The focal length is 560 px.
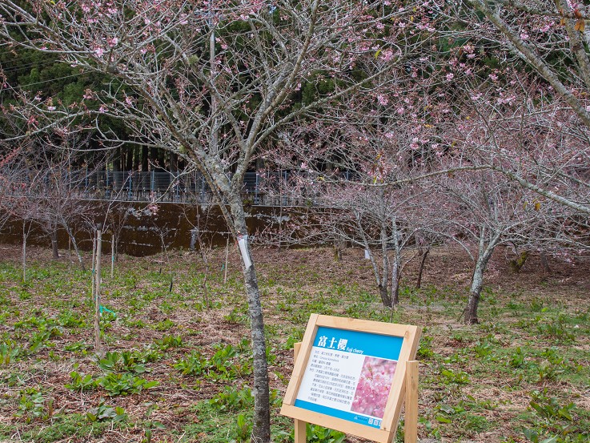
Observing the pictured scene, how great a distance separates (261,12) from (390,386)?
3432 mm

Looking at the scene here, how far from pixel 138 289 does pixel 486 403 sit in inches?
304

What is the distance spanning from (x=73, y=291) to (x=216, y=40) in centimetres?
631

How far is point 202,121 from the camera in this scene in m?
4.28

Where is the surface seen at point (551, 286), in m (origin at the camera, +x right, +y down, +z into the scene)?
(5.58, 1.40, 12.18)

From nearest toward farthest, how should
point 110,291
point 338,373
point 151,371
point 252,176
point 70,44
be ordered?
point 338,373 < point 70,44 < point 151,371 < point 110,291 < point 252,176

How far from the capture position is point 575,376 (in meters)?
5.28

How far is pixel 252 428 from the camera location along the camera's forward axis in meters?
3.59

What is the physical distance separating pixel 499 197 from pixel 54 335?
6.02m

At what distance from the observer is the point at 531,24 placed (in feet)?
16.8

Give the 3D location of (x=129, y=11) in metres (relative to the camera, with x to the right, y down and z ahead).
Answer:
(-2.11, -2.68, 7.01)

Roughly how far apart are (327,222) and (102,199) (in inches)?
432

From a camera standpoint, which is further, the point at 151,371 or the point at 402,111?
the point at 402,111

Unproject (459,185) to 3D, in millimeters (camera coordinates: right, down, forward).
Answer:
(2702, -593, 9118)

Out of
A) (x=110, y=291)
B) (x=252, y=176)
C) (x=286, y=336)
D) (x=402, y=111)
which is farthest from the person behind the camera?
(x=252, y=176)

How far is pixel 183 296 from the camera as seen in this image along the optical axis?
1005cm

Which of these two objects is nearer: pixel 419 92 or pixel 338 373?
pixel 338 373

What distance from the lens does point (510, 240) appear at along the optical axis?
7715 millimetres

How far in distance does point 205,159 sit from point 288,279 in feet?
30.3

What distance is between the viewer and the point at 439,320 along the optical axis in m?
8.15

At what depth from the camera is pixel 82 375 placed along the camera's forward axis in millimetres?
5000

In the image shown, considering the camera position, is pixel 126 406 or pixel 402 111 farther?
pixel 402 111

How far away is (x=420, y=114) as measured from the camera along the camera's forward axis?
29.9 feet
